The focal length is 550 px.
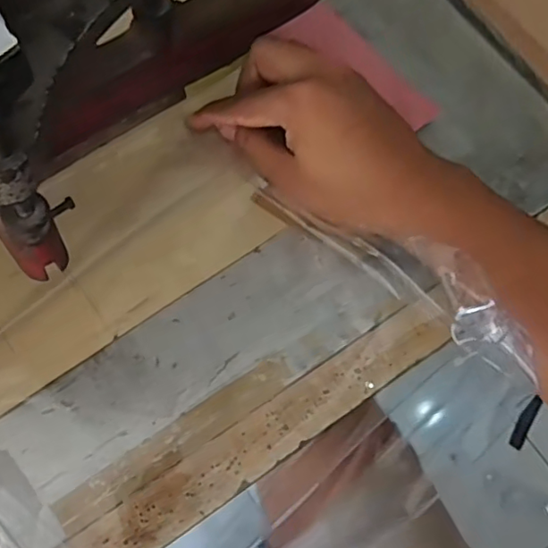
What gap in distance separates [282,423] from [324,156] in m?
0.16

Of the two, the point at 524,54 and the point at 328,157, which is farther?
the point at 524,54

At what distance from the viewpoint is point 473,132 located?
1.508 feet

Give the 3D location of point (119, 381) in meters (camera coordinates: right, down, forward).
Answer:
(-0.095, 0.066, 0.323)

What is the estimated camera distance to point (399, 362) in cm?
37.5

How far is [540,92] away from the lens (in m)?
0.48

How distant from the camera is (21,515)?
0.899 ft

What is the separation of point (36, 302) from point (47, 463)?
10.2 centimetres

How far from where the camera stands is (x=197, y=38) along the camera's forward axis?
0.36 m

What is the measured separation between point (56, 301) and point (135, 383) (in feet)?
0.24

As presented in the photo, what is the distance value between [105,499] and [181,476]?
4.7cm

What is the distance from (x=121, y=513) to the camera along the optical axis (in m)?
0.29

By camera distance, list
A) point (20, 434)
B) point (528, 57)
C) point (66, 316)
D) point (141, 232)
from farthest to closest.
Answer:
point (528, 57) → point (141, 232) → point (66, 316) → point (20, 434)

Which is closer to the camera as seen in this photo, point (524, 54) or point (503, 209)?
point (503, 209)

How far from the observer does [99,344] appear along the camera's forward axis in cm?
32.9

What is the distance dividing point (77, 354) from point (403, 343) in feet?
0.68

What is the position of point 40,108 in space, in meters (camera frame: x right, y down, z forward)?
(-0.100, -0.069, 0.236)

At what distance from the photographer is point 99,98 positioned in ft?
1.05

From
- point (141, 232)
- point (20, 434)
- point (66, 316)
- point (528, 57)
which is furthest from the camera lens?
point (528, 57)

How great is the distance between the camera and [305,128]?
0.35 metres

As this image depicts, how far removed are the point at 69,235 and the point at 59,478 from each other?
0.516ft

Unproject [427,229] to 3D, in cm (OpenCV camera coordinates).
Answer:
(8.5, -2.2, 35.8)

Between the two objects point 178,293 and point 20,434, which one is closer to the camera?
point 20,434
